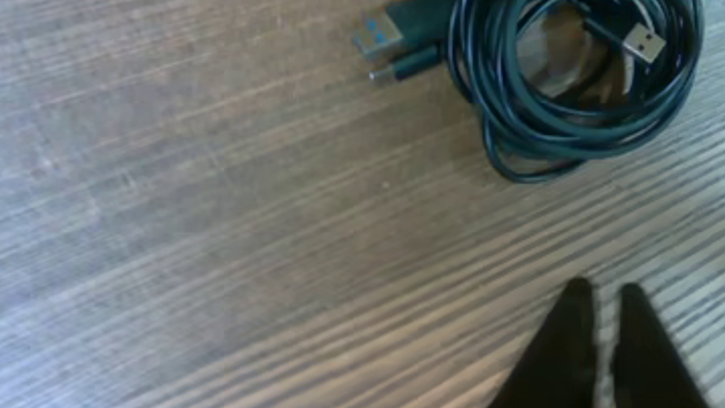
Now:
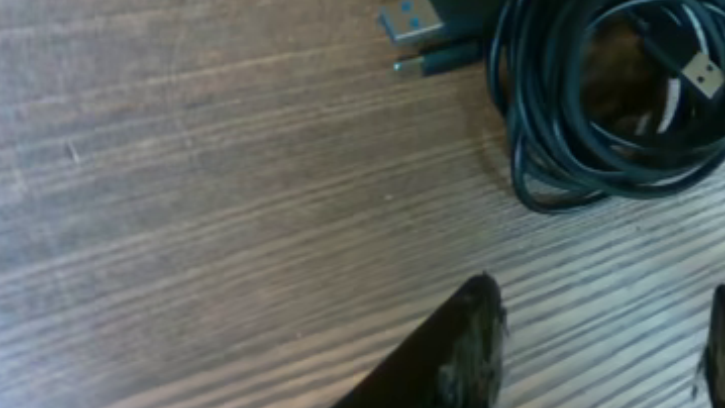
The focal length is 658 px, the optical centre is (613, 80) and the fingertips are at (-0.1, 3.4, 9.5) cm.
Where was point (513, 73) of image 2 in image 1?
[468, 69]
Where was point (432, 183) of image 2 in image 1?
[422, 168]
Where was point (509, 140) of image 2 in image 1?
[480, 125]
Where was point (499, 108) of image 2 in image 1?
[467, 98]
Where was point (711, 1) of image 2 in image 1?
out of view
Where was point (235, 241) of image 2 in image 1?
[266, 235]
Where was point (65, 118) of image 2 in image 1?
[119, 154]
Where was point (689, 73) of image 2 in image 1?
[629, 44]
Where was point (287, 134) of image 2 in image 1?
[293, 144]
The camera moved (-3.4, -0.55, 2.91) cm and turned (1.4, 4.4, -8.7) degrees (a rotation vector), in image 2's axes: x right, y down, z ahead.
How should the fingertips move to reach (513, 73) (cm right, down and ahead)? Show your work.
Same point in image 1: (468, 69)
Lens distortion: small
Without the rotation = (468, 69) rotated by (-1.4, -4.4, 8.7) degrees = (416, 59)
Shift in x = 416 - 513 = -97 px
Pixels from centre = 416 - 613 = -197 px
Depth = (focal length · move right - pixels from centre · move ahead) / shift = (658 · (-3.4) - (-197) · 2.91) / (-97) = (-2237.2 - (-573.27)) / (-97) = -1663.93 / (-97) = 17.2 cm
Right of the camera = (x - centre x) · depth / focal length = (513 - 613) · 17.2 / 658 = -2.6 cm
Down from the camera = (y - centre y) · depth / focal length = (73 - 80) · 17.2 / 658 = -0.2 cm
From the fingertips = (right, down, depth) - fingertips = (-2.6, -0.2, 17.2) - (-0.1, 3.4, 9.5) = (-2.5, -3.6, 7.7) cm
Is that point where the fingertips would close? no
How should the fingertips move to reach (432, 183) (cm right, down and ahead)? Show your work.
Same point in image 1: (422, 168)
Lens distortion: small
Without the rotation = (422, 168) rotated by (-1.4, -4.4, 8.7) degrees = (353, 152)
Shift in x = 353 - 432 = -79 px
Pixels from centre = 353 - 613 = -260 px
Depth = (focal length · move right - pixels from centre · move ahead) / shift = (658 · (-3.4) - (-260) · 2.91) / (-79) = (-2237.2 - (-756.6)) / (-79) = -1480.6 / (-79) = 18.7 cm
Right of the camera = (x - centre x) · depth / focal length = (432 - 613) · 18.7 / 658 = -5.1 cm
Down from the camera = (y - centre y) · depth / focal length = (183 - 80) · 18.7 / 658 = 2.9 cm
From the fingertips = (right, down, depth) - fingertips = (-5.1, 2.9, 18.7) - (-0.1, 3.4, 9.5) = (-5.0, -0.5, 9.2) cm
Is that point where the fingertips would close? no
